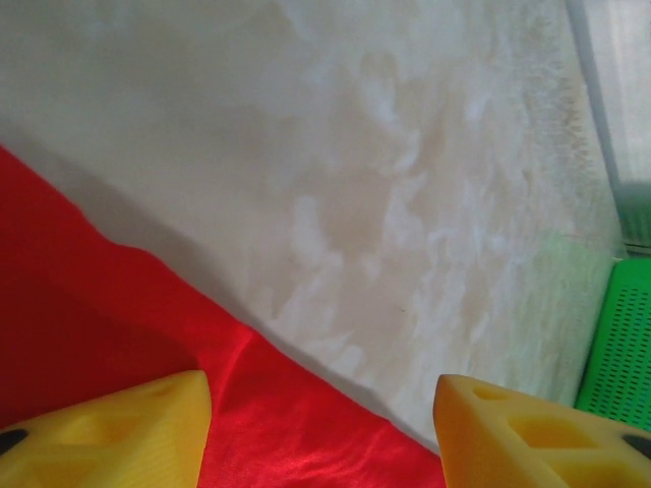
Point (613, 191) vs point (301, 293), which is nearer the lens?
=> Point (301, 293).
Point (342, 327) vs point (485, 265), which is nearer the lens?
=> Point (342, 327).
Point (326, 202) vs point (281, 106), which is nearer the lens?
=> Point (281, 106).
